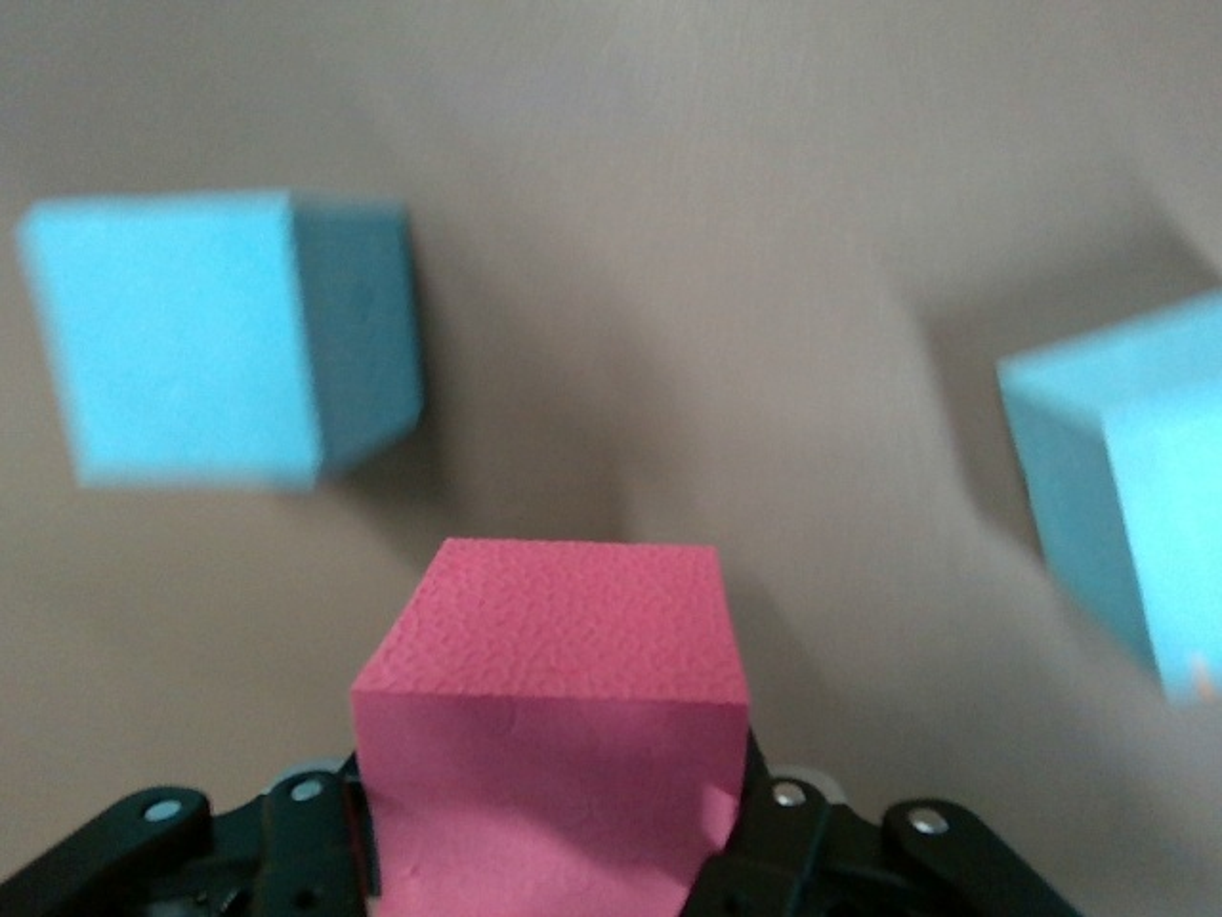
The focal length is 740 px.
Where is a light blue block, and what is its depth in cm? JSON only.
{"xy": [231, 333], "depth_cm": 15.8}
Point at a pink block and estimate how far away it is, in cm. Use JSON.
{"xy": [548, 707], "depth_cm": 11.0}
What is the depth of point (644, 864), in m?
0.12
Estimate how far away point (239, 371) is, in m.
0.16
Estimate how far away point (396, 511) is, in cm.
23.3
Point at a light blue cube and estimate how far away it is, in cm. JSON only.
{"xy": [1114, 409], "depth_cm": 14.4}
